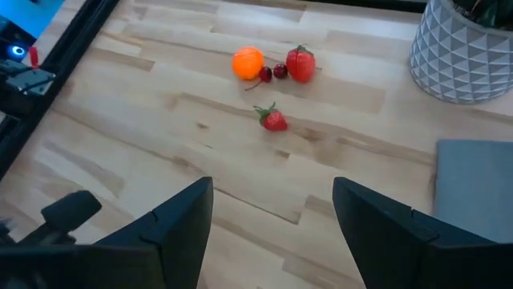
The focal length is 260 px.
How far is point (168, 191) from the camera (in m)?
0.405
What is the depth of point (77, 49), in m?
0.573
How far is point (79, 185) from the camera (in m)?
0.458
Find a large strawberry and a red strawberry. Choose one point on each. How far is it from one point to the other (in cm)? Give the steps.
Large strawberry: pixel (300, 63), depth ≈ 37.9 cm
Red strawberry: pixel (273, 121), depth ≈ 36.9 cm
Difference in the image plane ≈ 9.4 cm
Depth difference = 37.9 − 36.9 = 1.0 cm
Straight-line distance = √(difference in the image plane² + depth difference²) = √(9.4² + 1.0²) = 9.5 cm
